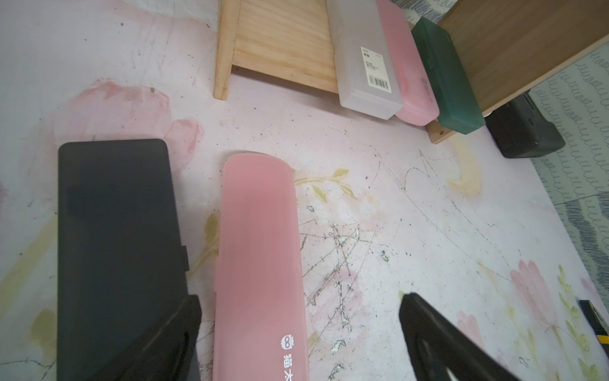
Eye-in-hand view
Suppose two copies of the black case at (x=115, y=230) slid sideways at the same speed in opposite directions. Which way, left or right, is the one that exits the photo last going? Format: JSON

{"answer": "right"}

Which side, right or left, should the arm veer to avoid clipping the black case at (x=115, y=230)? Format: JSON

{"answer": "right"}

